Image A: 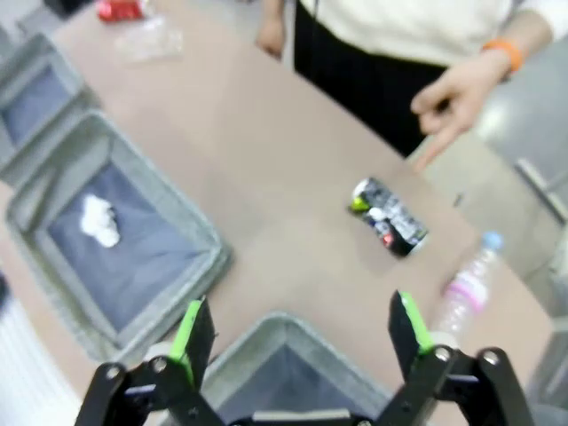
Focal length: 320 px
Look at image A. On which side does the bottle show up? right
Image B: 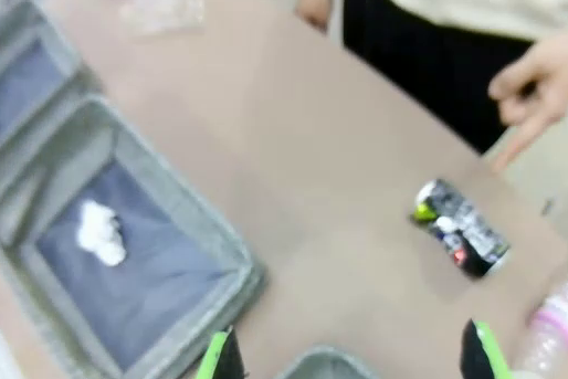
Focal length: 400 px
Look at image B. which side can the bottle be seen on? right
